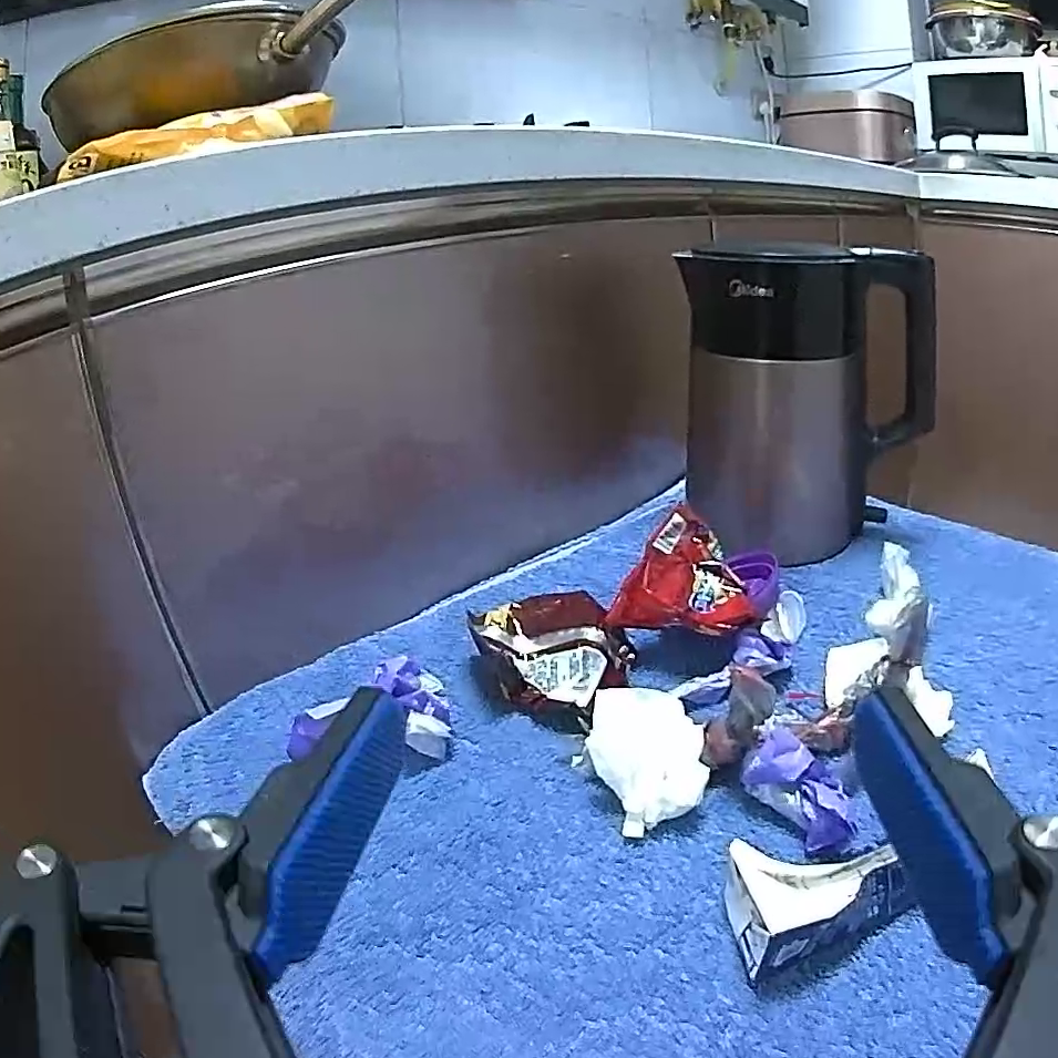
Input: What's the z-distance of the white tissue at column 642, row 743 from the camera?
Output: The photo places the white tissue at column 642, row 743 at a depth of 30.5 centimetres.
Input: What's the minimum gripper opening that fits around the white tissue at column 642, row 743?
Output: The true width of the white tissue at column 642, row 743 is 5.4 centimetres.
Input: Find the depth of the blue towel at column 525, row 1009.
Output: The range from the camera to the blue towel at column 525, row 1009 is 21.0 centimetres.
